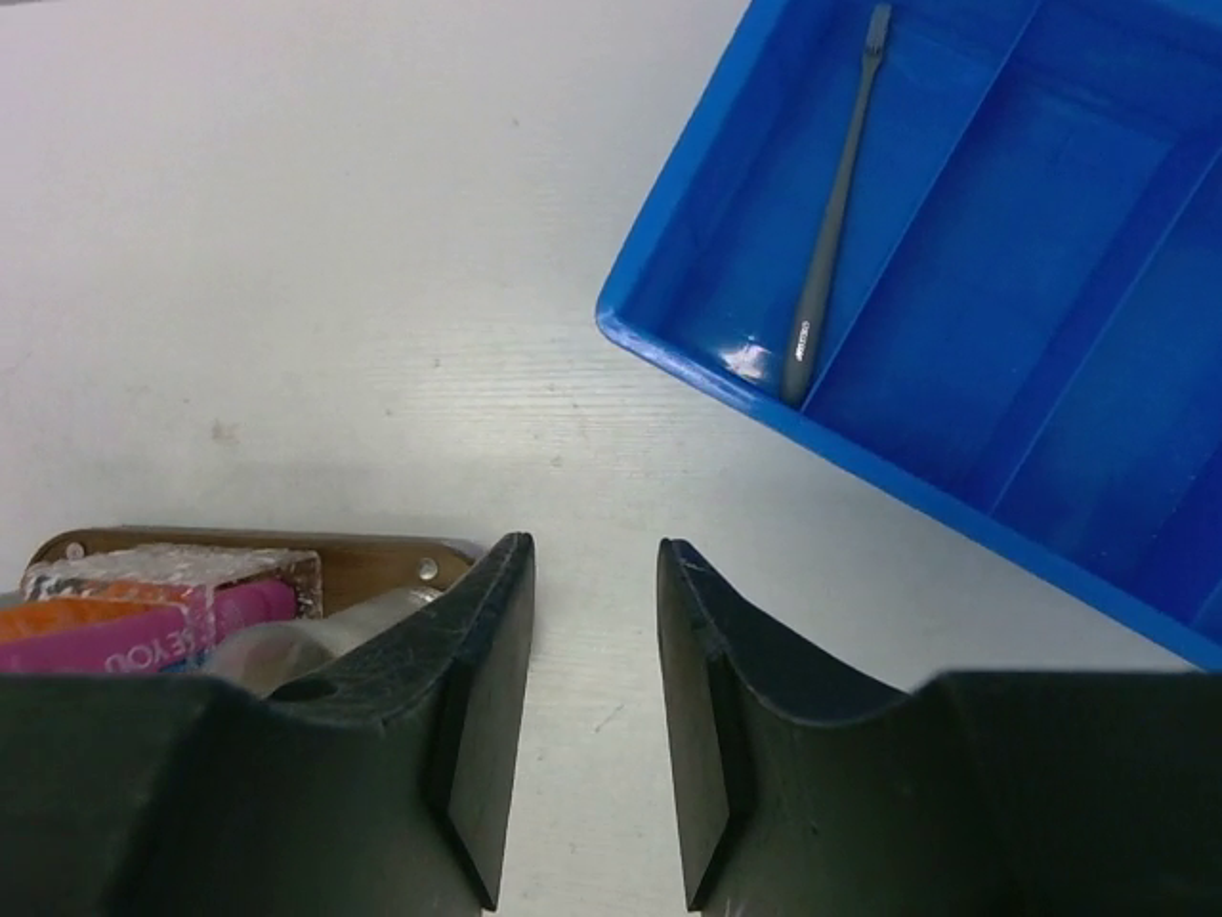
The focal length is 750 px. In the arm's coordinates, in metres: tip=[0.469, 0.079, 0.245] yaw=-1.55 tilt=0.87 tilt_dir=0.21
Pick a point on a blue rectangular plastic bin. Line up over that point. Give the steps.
Blue rectangular plastic bin: pixel (1020, 377)
Going straight down, the gripper lands at: (701, 486)
Gap right in the image ~ 0.147 m
Gap up in the image ~ 0.054 m
Image right, in the arm's axes = (cos(yaw), sin(yaw)) = (cos(-1.55), sin(-1.55)) = (0.021, -1.000)
Image up, in the arm's axes = (-sin(yaw), cos(yaw)) = (1.000, 0.021)
Move = gap right * image right + gap up * image up = 0.147 * (0.021, -1.000) + 0.054 * (1.000, 0.021) = (0.057, -0.146) m
New position = tip + move = (0.469, 0.079) + (0.057, -0.146) = (0.526, -0.067) m
Distance to move = sqrt(0.057**2 + (-0.146)**2) = 0.157 m
Already lined up (within 0.02 m)? 0.157 >= 0.02, so no
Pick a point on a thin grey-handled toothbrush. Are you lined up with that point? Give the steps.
Thin grey-handled toothbrush: pixel (812, 304)
Going straight down, the gripper lands at: (701, 486)
Gap right in the image ~ 0.054 m
Gap up in the image ~ 0.089 m
Image right, in the arm's axes = (cos(yaw), sin(yaw)) = (cos(-1.55), sin(-1.55)) = (0.021, -1.000)
Image up, in the arm's axes = (-sin(yaw), cos(yaw)) = (1.000, 0.021)
Move = gap right * image right + gap up * image up = 0.054 * (0.021, -1.000) + 0.089 * (1.000, 0.021) = (0.090, -0.052) m
New position = tip + move = (0.469, 0.079) + (0.090, -0.052) = (0.559, 0.027) m
Distance to move = sqrt(0.090**2 + (-0.052)**2) = 0.104 m
Lined up (within 0.02 m)? 0.104 >= 0.02, so no
